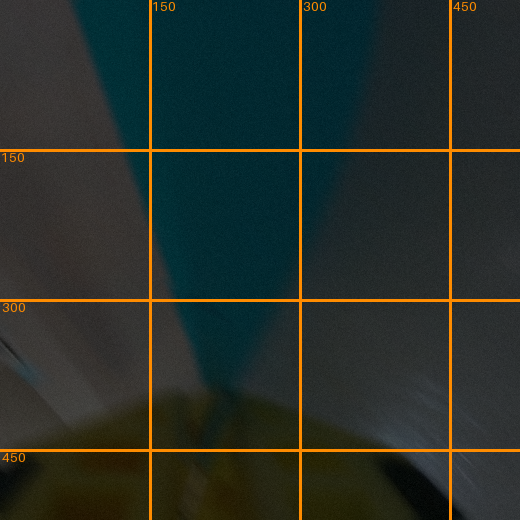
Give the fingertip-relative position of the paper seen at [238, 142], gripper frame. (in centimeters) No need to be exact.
Right: 1 cm, up: 5 cm, forward: 5 cm
